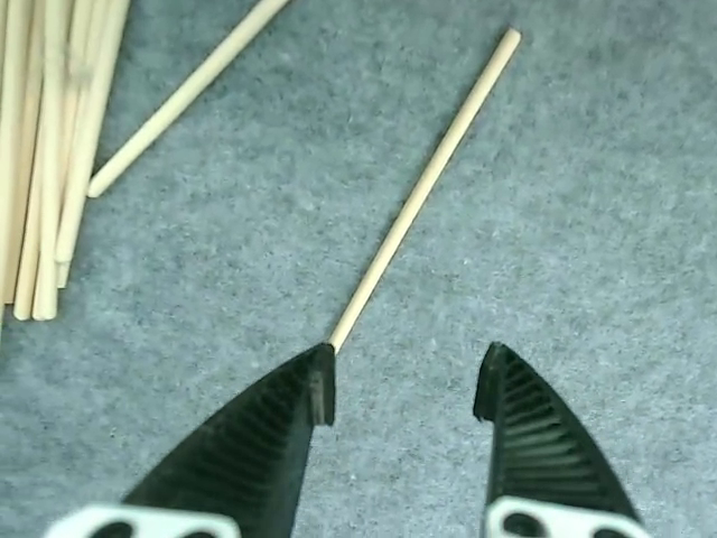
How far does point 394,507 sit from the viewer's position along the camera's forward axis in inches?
9.32

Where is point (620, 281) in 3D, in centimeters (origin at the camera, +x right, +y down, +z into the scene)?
(10.3, 0.5, 21.2)

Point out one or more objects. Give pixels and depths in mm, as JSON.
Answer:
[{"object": "lone chopstick", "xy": [426, 185], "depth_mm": 193}]

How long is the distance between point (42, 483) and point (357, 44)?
22.8cm

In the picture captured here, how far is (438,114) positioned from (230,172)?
81 millimetres

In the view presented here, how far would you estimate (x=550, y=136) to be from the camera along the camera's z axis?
193mm

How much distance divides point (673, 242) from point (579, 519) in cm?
16.9

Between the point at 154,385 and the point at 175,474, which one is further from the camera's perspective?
the point at 154,385

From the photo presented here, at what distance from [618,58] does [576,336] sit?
0.365 ft

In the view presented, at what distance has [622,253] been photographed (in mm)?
208

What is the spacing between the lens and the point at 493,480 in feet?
0.27

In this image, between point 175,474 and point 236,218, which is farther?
point 236,218

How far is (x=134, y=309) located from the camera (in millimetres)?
203

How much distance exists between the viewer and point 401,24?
180mm

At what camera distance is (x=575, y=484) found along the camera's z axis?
8.2 cm

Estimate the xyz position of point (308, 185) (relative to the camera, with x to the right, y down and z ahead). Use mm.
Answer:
(-25, -32, 193)

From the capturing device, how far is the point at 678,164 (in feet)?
0.65
